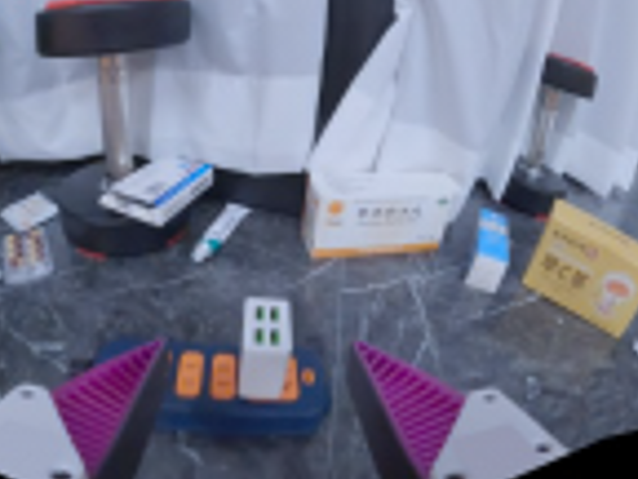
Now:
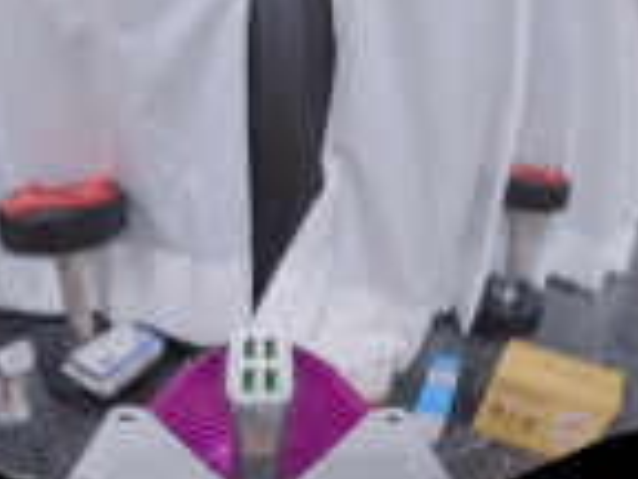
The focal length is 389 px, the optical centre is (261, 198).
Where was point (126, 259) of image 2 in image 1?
[173, 85]
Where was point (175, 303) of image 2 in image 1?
[228, 130]
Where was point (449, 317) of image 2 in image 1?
[482, 185]
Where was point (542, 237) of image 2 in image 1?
[565, 129]
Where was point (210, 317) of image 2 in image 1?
[270, 141]
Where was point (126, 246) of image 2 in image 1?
[174, 70]
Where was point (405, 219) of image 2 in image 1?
[471, 59]
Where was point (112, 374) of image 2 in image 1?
[163, 202]
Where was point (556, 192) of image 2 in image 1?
[586, 80]
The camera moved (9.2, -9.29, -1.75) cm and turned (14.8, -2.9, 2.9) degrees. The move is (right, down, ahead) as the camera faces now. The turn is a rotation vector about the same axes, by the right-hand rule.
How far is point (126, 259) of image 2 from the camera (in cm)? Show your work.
In image 1: (173, 85)
Lens distortion: too large to triangulate
Depth: about 48.9 cm
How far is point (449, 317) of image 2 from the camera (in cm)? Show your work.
In image 1: (482, 185)
Lens distortion: too large to triangulate
Depth: about 59.6 cm
